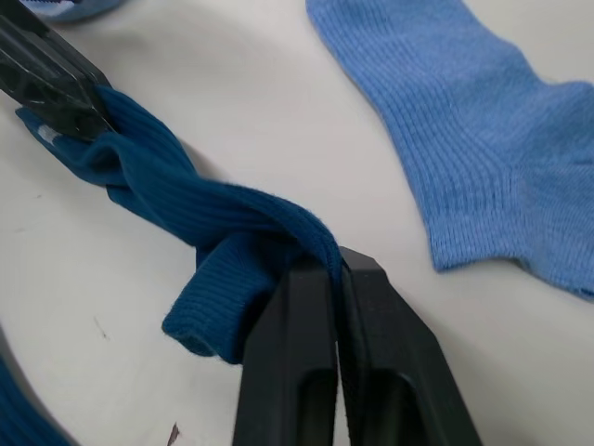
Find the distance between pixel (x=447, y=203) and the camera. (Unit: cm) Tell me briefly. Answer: The image puts pixel (x=447, y=203) at a depth of 14.6 centimeters.
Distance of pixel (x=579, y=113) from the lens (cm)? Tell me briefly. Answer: The image puts pixel (x=579, y=113) at a depth of 15.3 centimeters.
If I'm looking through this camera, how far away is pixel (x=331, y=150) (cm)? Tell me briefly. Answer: In camera coordinates, pixel (x=331, y=150) has a depth of 16.5 centimeters.
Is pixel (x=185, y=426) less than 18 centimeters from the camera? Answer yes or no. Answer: Yes
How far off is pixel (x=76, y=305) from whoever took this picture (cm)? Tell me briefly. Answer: Pixel (x=76, y=305) appears at a camera distance of 14.2 centimeters.
